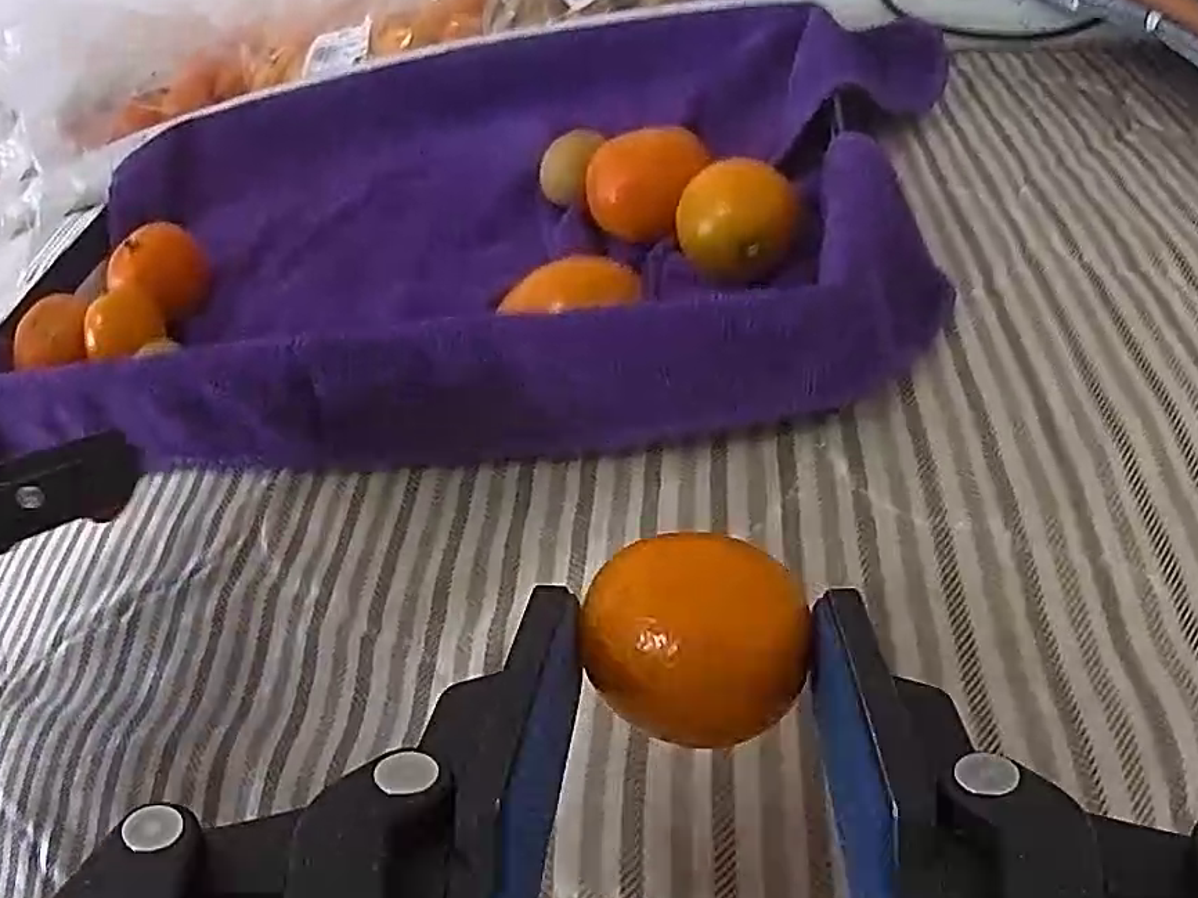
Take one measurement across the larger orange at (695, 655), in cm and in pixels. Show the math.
Physical span ≈ 3.0 cm
Edge pixels: (695, 533), (695, 747)
Span in pixels = 747 − 533 = 214 px
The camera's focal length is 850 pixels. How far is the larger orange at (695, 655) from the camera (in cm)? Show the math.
Distance from the camera = focal length × physical span / span in pixels = 850 × 3.0 / 214 = 11.9 cm
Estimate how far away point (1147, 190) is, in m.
0.26
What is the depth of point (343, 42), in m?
0.44
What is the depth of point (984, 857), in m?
0.07
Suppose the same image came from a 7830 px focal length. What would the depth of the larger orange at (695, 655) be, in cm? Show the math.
Distance from the camera = focal length × physical span / span in pixels = 7830 × 3.0 / 214 = 109.8 cm
